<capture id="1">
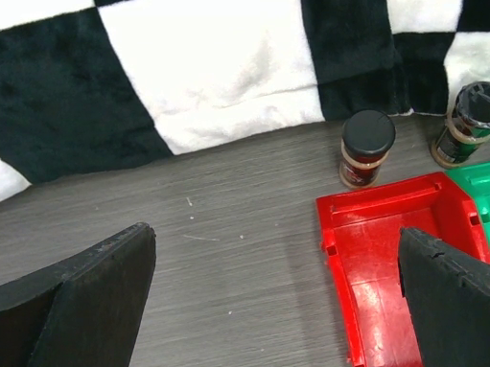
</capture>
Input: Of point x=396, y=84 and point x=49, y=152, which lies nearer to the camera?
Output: point x=396, y=84
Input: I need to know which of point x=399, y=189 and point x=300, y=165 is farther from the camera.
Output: point x=300, y=165
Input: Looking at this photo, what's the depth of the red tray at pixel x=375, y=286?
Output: 376mm
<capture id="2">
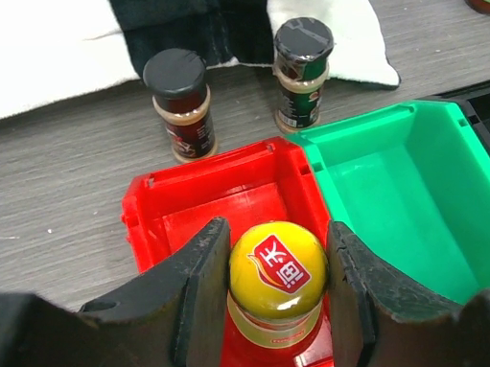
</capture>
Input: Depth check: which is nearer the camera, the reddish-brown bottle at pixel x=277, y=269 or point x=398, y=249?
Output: the reddish-brown bottle at pixel x=277, y=269
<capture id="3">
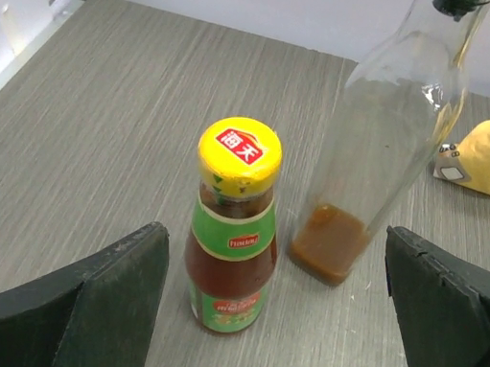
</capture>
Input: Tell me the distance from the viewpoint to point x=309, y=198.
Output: 276mm
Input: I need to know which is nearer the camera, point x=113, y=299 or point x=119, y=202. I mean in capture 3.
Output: point x=113, y=299
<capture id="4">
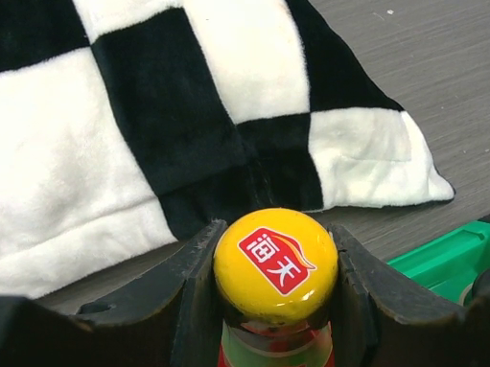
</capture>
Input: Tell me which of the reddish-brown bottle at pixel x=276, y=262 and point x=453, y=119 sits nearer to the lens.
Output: the reddish-brown bottle at pixel x=276, y=262
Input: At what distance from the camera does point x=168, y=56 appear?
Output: 250mm
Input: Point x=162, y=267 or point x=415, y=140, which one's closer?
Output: point x=162, y=267
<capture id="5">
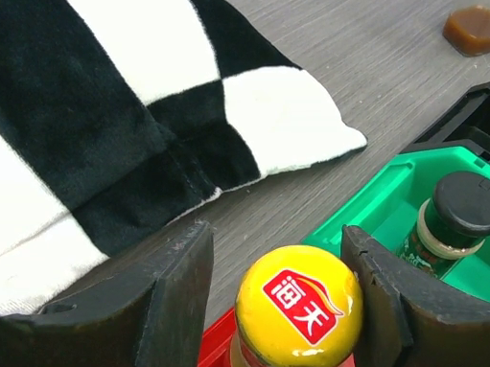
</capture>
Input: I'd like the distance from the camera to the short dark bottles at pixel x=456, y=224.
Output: 208mm
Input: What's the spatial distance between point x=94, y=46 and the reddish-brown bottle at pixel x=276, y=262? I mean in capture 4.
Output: 201mm
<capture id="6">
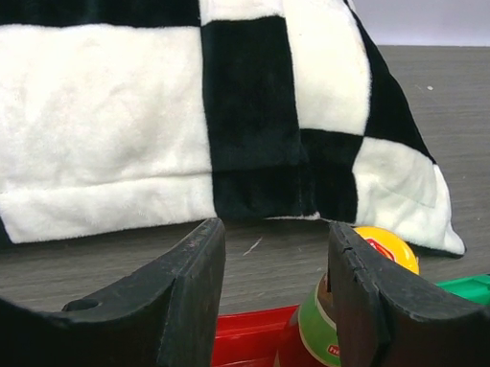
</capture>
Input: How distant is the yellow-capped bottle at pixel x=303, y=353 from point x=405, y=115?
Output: 219mm
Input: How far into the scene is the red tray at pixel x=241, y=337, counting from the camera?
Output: 280mm
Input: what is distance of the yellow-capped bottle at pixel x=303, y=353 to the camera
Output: 197mm
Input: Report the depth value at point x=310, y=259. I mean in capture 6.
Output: 366mm
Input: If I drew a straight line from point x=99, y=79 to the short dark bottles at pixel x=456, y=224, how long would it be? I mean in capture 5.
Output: 199mm
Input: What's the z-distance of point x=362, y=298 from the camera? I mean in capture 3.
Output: 326mm
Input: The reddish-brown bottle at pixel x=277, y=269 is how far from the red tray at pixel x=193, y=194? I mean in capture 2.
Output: 215mm
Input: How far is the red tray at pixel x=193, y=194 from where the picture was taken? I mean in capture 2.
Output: 329mm
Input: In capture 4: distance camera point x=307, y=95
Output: 276mm
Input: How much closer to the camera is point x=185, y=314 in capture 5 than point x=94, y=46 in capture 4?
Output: 142mm
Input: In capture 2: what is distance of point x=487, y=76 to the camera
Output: 395mm
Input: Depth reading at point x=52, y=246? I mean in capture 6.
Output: 361mm
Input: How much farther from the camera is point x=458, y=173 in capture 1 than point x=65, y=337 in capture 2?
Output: 313mm
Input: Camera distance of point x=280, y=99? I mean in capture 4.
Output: 274mm
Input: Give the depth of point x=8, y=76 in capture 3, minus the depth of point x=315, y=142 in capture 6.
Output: 133mm
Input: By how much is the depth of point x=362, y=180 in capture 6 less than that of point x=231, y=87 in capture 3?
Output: 135mm
